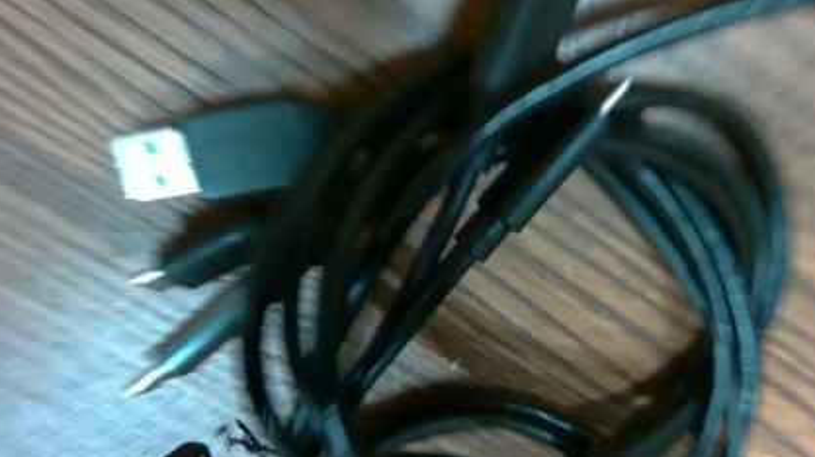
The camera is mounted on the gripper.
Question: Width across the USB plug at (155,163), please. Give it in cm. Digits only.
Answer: 1.7

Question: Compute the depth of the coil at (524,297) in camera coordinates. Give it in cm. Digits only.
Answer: 13.7

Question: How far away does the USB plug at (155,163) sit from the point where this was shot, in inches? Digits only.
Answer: 4.7

